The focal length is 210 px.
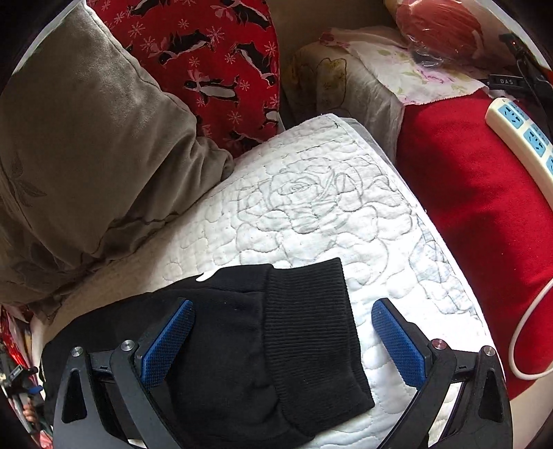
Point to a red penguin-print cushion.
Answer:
(214, 55)

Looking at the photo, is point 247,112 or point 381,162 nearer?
point 381,162

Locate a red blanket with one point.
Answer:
(466, 207)

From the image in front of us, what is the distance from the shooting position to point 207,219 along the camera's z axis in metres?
0.173

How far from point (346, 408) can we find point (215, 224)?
15.7 centimetres

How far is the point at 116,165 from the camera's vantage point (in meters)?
0.112

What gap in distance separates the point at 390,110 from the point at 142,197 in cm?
29.9

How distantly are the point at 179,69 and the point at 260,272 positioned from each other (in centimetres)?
20.6

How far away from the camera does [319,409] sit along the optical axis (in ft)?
0.256

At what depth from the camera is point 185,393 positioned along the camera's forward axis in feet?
0.293

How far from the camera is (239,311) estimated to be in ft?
0.368

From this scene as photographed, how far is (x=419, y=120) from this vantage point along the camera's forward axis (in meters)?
0.185

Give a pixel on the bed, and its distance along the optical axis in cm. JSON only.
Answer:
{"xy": [311, 207], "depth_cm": 14.4}

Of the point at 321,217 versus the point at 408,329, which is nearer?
the point at 408,329

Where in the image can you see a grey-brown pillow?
[86, 137]

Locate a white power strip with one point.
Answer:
[518, 127]

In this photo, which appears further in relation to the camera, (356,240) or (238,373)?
(356,240)

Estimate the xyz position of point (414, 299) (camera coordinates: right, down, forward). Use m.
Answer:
(0.080, 0.038, 0.106)

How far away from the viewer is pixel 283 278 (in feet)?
0.392

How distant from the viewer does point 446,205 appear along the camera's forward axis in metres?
0.192

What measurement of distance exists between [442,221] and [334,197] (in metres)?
0.172

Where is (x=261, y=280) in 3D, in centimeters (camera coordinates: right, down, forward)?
(-1.1, 2.5, 12.0)
